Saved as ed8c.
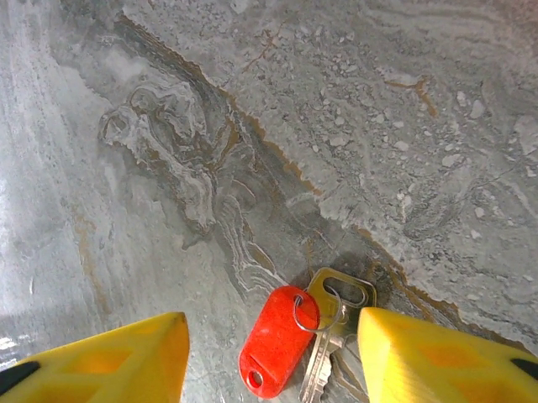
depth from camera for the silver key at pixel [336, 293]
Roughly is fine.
12 centimetres

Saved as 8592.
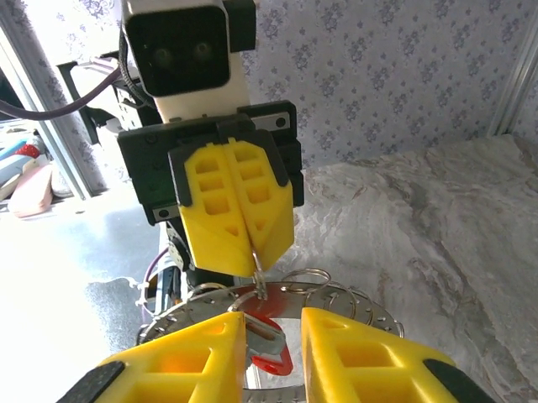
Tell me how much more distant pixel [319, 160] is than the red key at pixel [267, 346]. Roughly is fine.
67 centimetres

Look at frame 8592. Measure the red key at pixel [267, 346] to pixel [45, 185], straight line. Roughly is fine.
76 centimetres

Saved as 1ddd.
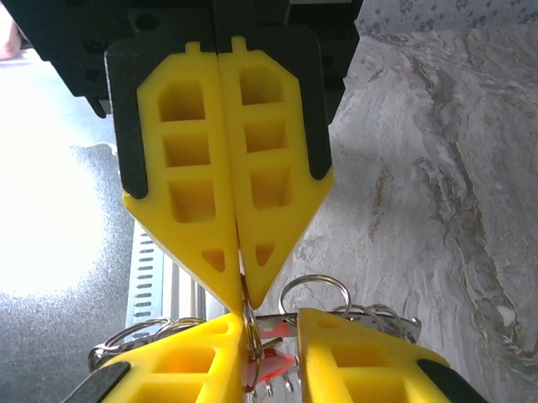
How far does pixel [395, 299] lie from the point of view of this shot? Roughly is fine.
37 centimetres

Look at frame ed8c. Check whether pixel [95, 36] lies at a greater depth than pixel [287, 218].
yes

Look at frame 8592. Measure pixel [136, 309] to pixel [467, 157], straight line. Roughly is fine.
73 centimetres

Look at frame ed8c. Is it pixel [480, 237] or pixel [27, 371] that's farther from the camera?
pixel [480, 237]

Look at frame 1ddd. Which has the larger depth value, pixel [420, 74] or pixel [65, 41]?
pixel [420, 74]

